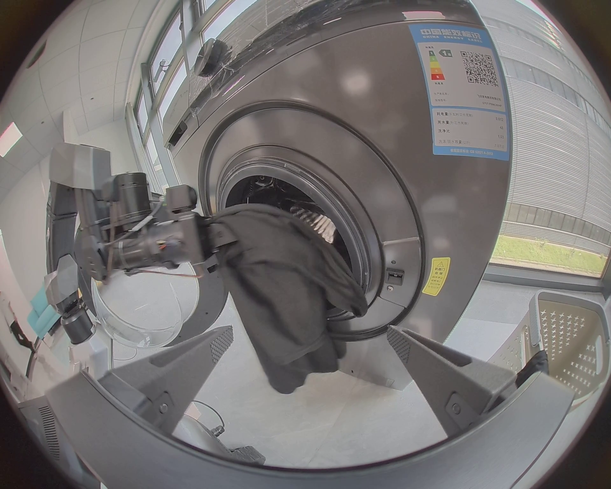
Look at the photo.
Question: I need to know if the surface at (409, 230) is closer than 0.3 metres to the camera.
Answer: yes

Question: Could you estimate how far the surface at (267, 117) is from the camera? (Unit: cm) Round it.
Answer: 16 centimetres

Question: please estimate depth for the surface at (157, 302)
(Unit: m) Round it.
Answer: 0.31 metres

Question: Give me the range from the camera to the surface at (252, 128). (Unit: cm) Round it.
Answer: 18 centimetres

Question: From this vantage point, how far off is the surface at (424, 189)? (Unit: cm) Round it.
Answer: 12 centimetres

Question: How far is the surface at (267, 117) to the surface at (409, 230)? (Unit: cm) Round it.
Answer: 20 centimetres

